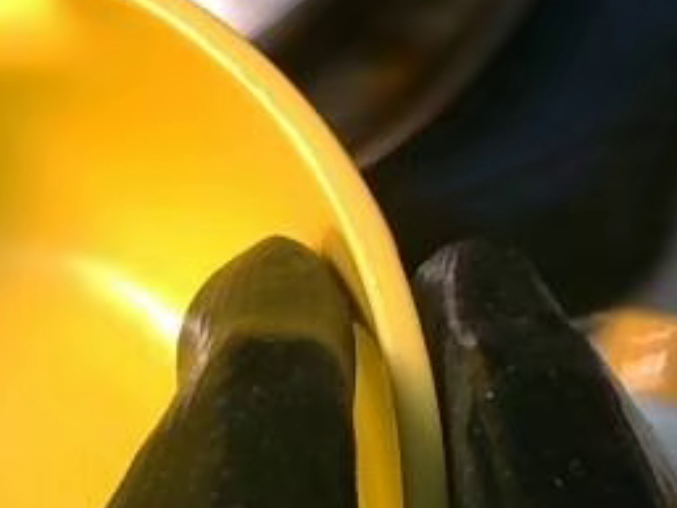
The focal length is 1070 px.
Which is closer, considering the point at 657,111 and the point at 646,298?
the point at 657,111

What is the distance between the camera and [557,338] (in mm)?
79

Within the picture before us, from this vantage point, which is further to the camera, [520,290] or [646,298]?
[646,298]

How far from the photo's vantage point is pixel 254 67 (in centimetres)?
9.3

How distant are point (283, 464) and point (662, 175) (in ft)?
0.99

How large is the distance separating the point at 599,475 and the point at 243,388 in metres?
0.02

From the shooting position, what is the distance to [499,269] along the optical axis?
0.297ft

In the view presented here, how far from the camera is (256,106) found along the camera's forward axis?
0.09 m

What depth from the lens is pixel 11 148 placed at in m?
0.13

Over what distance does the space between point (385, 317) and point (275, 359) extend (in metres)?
0.01

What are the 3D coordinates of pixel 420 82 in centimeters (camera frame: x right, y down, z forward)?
(2.3, -4.9, 30.7)

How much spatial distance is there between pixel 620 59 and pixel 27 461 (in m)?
0.24

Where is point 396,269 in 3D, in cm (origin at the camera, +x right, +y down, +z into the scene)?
(0.5, 0.1, 8.5)

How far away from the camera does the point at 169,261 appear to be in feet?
0.43

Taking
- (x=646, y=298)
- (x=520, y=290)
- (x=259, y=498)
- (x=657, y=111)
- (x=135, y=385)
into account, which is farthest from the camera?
(x=646, y=298)

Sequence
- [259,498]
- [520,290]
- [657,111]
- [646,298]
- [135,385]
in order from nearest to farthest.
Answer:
[259,498] → [520,290] → [135,385] → [657,111] → [646,298]

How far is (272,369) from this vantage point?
7.2 cm

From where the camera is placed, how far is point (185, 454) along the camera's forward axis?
0.220ft

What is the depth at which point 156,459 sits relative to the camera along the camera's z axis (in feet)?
0.23

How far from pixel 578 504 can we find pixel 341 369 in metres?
0.02

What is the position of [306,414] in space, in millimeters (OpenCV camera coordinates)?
(-2, 10, 69)

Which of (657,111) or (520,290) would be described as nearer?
(520,290)

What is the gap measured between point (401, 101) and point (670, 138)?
0.09 metres
